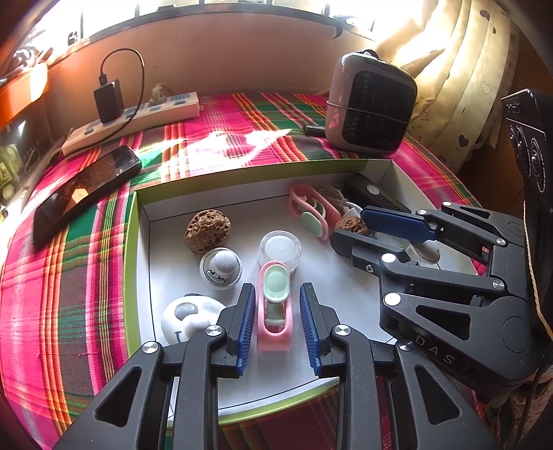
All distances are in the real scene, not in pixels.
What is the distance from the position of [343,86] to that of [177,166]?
0.201 metres

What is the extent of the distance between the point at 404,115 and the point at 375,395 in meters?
0.288

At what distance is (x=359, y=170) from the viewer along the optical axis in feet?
0.618

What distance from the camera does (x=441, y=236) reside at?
0.367 feet

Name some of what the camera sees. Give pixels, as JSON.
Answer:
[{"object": "clear round jar", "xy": [280, 249]}]

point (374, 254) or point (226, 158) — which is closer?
point (374, 254)

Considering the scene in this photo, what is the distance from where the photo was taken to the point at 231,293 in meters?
0.127

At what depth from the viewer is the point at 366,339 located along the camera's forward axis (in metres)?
0.071

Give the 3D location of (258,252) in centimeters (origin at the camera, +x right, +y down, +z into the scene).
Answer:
(-1.1, 1.1, 13.5)

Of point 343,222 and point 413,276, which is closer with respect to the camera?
point 413,276

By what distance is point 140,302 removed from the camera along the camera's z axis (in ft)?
0.324

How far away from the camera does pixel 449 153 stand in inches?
23.15

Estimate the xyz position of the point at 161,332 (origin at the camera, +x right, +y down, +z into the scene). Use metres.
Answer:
(-0.068, 0.058, 0.104)

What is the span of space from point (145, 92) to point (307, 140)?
0.367m

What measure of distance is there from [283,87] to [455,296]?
1.672ft

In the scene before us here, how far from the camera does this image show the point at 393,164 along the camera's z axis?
0.189 m

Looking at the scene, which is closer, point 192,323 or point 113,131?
point 192,323

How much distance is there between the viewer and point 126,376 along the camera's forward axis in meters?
0.048
